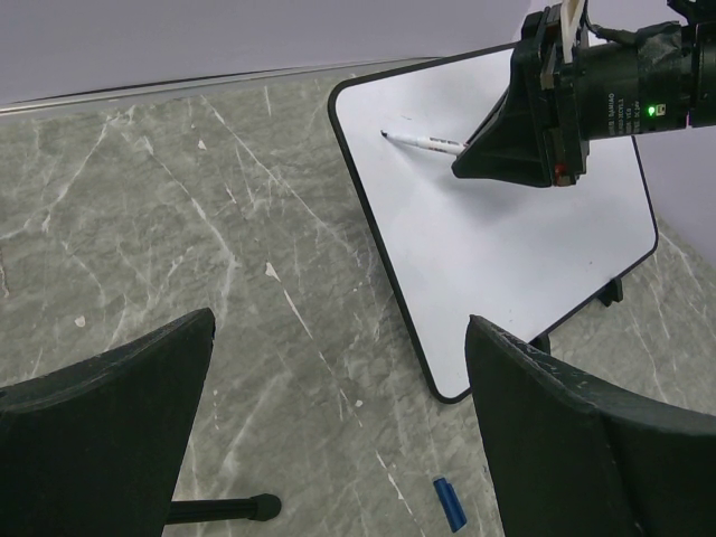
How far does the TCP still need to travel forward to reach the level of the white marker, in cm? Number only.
22.8
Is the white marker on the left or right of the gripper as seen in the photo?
right
